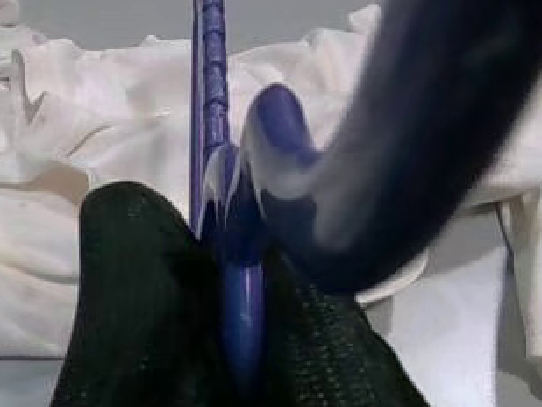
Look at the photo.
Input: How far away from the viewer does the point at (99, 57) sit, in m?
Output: 0.364 m
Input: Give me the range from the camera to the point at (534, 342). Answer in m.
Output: 0.275 m
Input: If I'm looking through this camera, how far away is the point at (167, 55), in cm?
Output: 37.8 cm
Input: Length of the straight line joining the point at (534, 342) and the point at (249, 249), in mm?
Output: 229 mm
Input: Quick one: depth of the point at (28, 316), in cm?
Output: 23.3 cm
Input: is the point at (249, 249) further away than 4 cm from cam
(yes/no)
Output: yes
